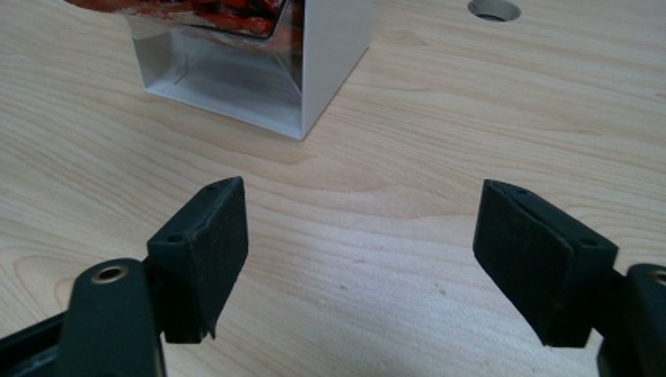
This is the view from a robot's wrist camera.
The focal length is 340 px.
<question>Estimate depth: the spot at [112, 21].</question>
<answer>32.8 cm</answer>
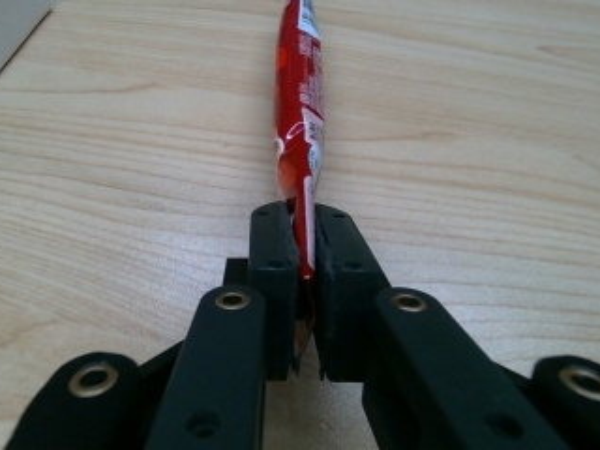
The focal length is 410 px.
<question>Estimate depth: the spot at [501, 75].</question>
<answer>17.6 cm</answer>
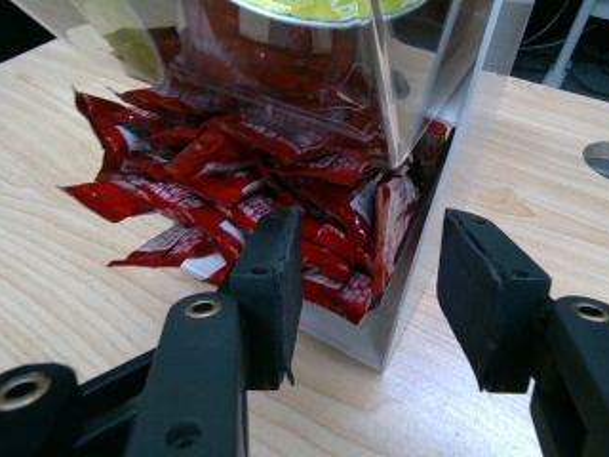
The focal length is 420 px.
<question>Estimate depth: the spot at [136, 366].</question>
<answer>7.2 cm</answer>
